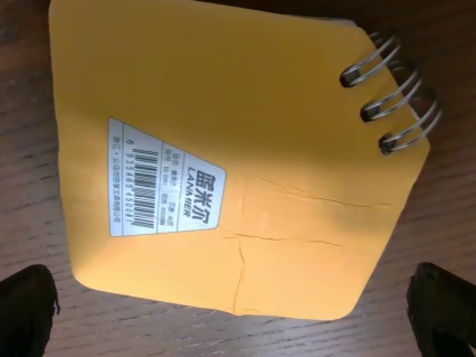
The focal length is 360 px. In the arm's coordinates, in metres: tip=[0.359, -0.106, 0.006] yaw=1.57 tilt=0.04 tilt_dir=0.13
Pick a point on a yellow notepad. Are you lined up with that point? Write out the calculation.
Yellow notepad: at (236, 190)
Going straight down, the gripper lands at: (228, 286)
Offset right in the image ≈ 0.002 m
Offset up in the image ≈ 0.031 m
Image right, in the arm's axes = (cos(yaw), sin(yaw)) = (cos(1.57), sin(1.57)) = (0.001, 1.000)
Image up, in the arm's axes = (-sin(yaw), cos(yaw)) = (-1.000, 0.001)
Move = offset right × image right + offset up × image up = 0.002 × (0.001, 1.000) + 0.031 × (-1.000, 0.001) = (-0.031, 0.002) m
Goal = tip + move = (0.359, -0.106) + (-0.031, 0.002) = (0.328, -0.104) m
Distance to move = √((-0.031)² + 0.002²) = 0.031 m
Lined up (within 0.02 m)? 0.031 ≥ 0.02, so no
